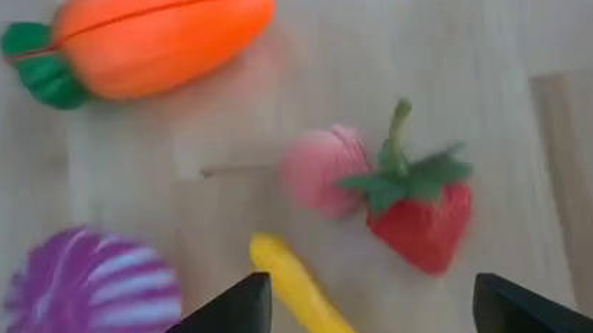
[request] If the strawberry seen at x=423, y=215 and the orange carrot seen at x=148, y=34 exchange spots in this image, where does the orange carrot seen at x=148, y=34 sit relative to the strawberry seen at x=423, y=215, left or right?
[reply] right
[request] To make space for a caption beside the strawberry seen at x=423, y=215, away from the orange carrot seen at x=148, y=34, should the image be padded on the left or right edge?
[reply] right
